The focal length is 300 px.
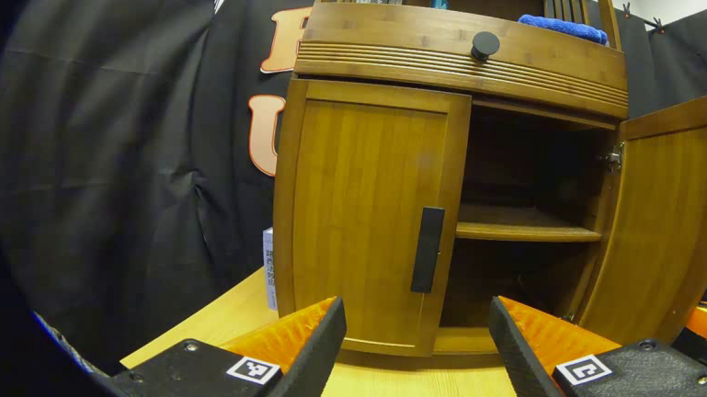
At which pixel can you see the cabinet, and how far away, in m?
[461,51], 0.362 m

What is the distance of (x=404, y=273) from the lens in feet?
1.461

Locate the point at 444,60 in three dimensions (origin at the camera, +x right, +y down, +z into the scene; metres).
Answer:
(0.126, -0.229, 0.369)

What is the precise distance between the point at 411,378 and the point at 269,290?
1.411ft

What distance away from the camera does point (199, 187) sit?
1.095 m

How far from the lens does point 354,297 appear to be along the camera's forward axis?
473 mm

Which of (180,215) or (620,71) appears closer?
(620,71)

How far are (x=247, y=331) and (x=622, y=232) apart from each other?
2.581 feet

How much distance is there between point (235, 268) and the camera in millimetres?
1257

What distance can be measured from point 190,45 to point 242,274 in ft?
3.654

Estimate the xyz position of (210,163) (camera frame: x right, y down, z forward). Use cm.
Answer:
(-59.2, -13.7, 109.6)

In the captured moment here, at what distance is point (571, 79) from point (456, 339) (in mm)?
604

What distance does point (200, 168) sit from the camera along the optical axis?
3.558 ft

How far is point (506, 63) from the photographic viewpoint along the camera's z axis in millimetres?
349

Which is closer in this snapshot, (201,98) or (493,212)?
(493,212)

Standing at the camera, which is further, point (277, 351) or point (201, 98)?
point (201, 98)

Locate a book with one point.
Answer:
(268, 269)

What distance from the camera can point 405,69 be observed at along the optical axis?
383mm

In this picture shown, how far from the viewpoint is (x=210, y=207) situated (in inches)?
45.09
